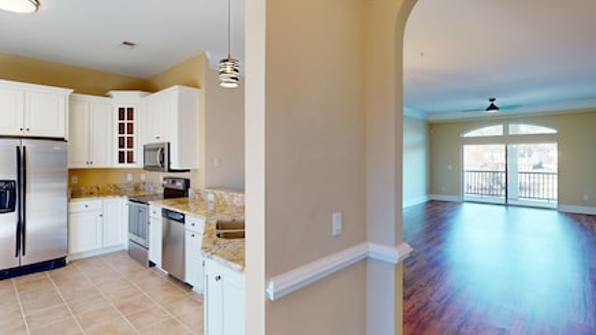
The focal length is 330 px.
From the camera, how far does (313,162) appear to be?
70.3 inches

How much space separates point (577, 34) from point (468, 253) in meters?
3.10

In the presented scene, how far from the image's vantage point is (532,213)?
8664 millimetres

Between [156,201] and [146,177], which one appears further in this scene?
[146,177]

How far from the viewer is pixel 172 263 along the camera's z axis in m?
3.71

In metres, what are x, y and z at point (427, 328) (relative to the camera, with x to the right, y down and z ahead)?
(1.11, 1.40, 3.04)

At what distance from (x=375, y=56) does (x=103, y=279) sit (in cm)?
387

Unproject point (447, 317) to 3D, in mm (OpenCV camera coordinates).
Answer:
(1359, 1384, 3226)

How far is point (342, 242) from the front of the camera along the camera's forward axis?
1.99m

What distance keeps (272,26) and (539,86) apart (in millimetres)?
7026

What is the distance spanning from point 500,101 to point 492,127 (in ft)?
7.00

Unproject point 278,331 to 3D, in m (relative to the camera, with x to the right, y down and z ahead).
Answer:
(-0.11, 0.80, 1.63)

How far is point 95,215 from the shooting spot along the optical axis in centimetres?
452

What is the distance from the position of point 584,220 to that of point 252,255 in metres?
9.06

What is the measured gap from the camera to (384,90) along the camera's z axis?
208 cm

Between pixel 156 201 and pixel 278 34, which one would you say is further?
pixel 156 201

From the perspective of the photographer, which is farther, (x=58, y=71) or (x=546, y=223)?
(x=546, y=223)

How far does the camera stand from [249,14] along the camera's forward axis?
1562 millimetres

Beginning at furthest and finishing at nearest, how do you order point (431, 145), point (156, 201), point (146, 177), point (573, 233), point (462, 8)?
point (431, 145), point (573, 233), point (146, 177), point (156, 201), point (462, 8)

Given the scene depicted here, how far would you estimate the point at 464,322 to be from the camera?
3.17 metres

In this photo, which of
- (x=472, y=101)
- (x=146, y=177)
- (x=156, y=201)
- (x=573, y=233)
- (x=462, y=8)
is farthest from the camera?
(x=472, y=101)

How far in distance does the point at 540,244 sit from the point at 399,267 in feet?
16.3

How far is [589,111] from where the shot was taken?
867 cm
